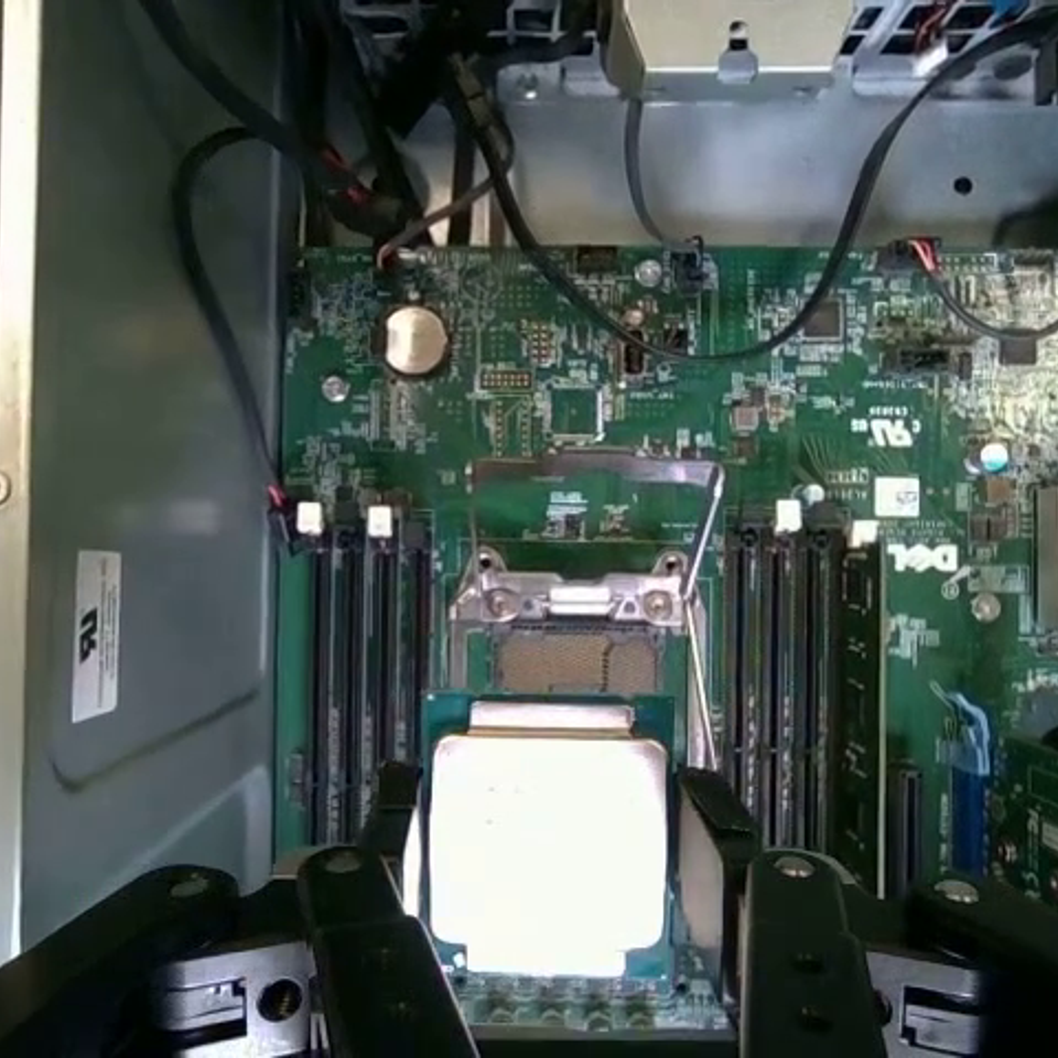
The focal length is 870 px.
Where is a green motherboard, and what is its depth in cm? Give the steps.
Pixel: (889, 450)
Endpoints: (732, 776), (740, 249)
Apparent size = √((740 − 732)² + (776 − 249)²) = 527 px
True size ≈ 15.9 cm
Distance = focal length × true size ÷ apparent size = 870 × 15.9 ÷ 527 = 26.2 cm
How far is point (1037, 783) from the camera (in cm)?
22.1
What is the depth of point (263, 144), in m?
0.25
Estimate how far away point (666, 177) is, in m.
0.28
